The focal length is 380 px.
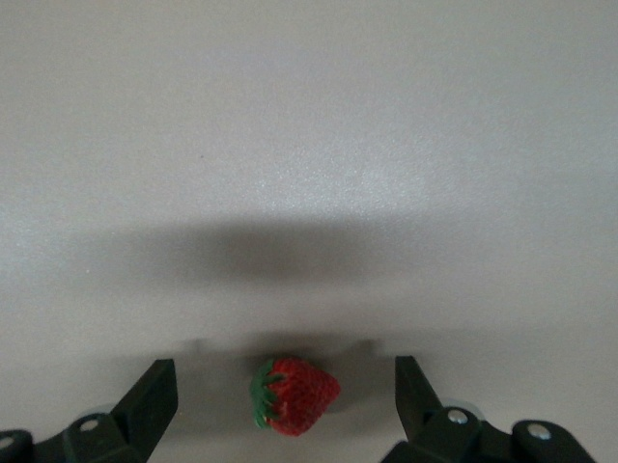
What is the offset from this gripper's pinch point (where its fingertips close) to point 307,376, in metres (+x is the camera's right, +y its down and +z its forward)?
(0.009, 0.003, -0.001)

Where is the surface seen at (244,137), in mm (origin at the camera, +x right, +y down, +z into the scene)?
(-31, -44, 171)

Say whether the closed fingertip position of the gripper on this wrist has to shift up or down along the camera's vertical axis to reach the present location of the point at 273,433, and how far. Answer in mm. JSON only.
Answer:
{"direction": "down", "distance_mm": 37}

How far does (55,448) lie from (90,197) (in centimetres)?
11.0

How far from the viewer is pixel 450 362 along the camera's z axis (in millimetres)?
174

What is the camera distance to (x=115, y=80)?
0.17 m

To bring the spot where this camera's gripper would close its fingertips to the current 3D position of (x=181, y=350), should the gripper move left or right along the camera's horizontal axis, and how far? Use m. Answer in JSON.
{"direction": "left", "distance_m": 0.051}

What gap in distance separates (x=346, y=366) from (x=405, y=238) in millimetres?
66

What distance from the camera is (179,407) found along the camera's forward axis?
17.9 centimetres

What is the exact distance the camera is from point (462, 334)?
174 mm

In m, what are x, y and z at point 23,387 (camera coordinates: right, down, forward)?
(-0.136, 0.073, 0.176)

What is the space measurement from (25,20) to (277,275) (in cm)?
16.6

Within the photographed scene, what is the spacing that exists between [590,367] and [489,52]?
15.3 cm

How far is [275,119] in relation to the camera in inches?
6.74

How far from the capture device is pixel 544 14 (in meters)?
0.17

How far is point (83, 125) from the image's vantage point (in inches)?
6.78

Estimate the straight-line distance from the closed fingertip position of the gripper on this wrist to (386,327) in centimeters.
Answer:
5.0

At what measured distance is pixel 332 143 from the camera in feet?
0.56

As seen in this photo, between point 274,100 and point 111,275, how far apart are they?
4.39 inches

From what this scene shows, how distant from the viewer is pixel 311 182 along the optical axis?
0.564ft

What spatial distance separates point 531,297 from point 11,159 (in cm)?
25.1

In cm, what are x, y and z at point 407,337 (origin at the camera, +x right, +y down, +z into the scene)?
(4.5, 4.9, 17.4)
